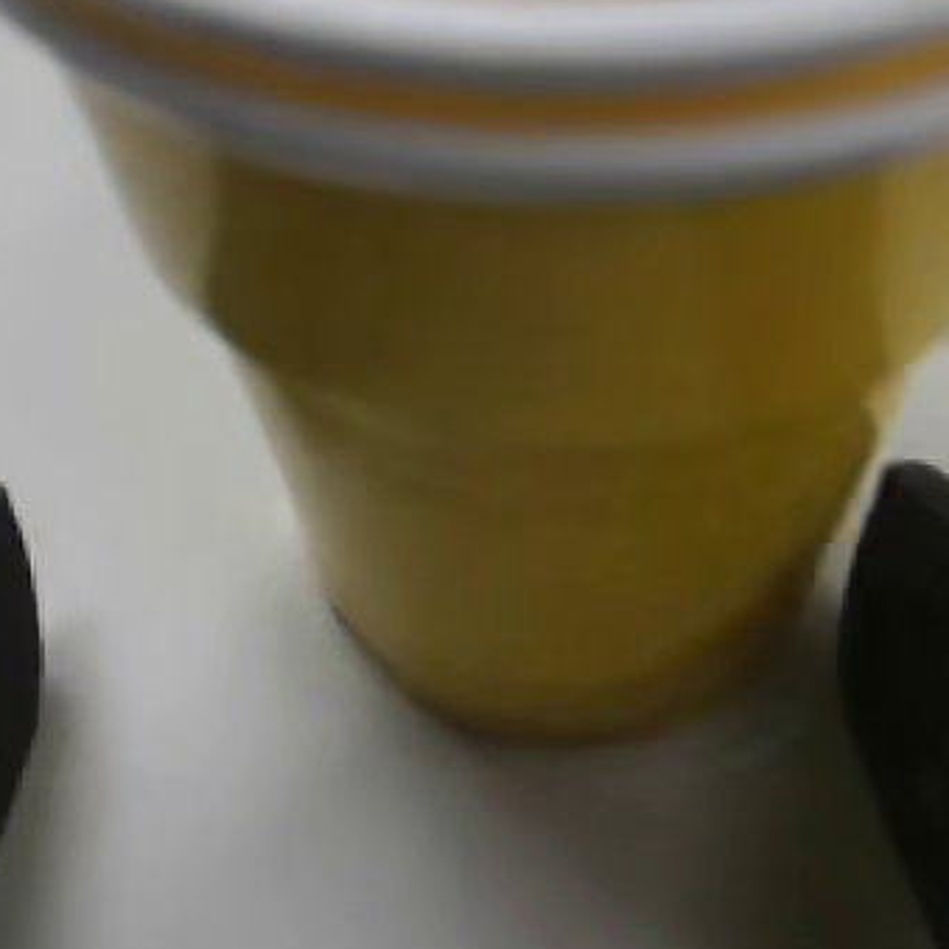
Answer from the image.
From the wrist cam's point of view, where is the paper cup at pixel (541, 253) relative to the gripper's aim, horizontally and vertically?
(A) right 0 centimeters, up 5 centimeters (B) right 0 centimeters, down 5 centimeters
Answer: A
